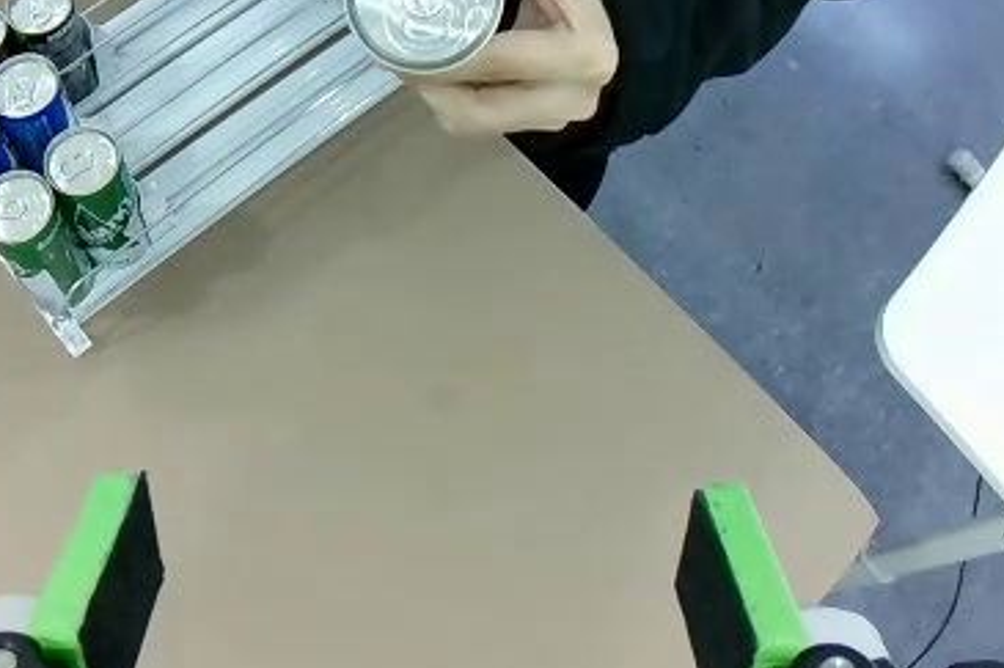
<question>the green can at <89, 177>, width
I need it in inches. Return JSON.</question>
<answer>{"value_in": 2.0}</answer>
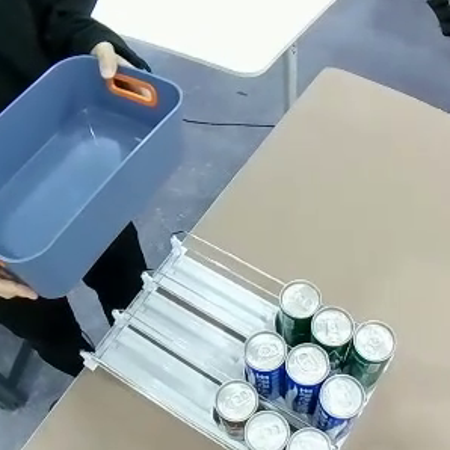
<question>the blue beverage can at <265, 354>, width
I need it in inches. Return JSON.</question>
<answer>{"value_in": 1.7}</answer>
